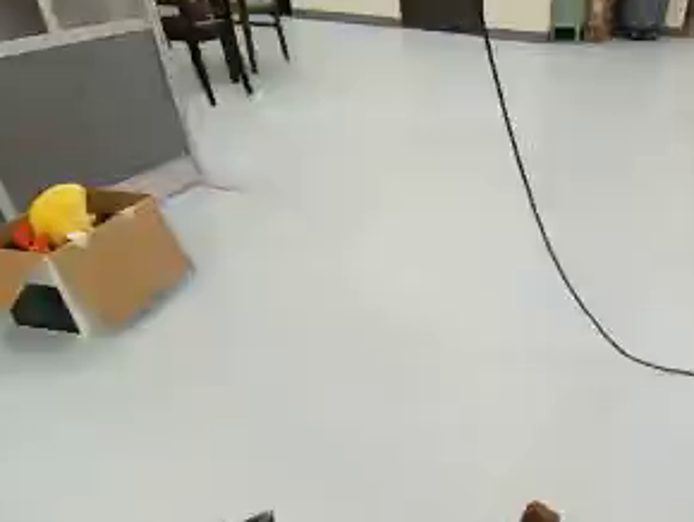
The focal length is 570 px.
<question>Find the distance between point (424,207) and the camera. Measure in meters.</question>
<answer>2.73 m</answer>
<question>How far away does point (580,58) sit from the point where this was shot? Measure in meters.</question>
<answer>5.75 m</answer>
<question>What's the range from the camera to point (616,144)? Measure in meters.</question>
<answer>3.37 m</answer>
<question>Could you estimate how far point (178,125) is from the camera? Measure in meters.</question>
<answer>3.00 m</answer>
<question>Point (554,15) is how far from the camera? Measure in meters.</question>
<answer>6.54 m</answer>
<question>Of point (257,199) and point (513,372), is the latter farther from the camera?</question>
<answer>no</answer>
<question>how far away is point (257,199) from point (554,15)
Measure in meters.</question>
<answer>5.01 m</answer>
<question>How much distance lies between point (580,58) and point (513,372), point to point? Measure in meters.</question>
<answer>5.06 m</answer>
